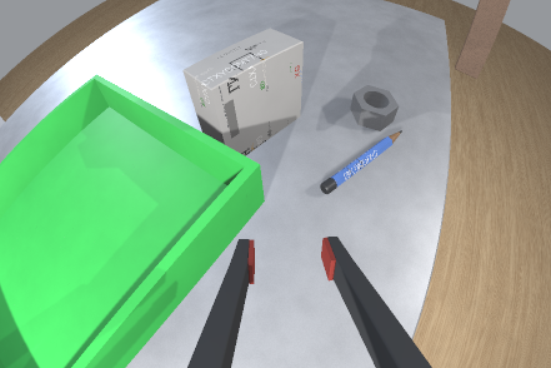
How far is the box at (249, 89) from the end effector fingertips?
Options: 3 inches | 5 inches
5 inches
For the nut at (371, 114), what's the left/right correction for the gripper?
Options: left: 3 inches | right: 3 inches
right: 3 inches
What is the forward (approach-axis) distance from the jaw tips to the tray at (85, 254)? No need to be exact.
2 inches
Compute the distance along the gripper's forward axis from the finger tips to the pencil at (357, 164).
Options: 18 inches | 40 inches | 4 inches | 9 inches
4 inches
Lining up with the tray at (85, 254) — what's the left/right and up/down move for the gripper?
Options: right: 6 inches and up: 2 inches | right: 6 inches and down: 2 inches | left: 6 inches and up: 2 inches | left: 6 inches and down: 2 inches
left: 6 inches and down: 2 inches
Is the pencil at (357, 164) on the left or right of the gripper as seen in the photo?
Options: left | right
right
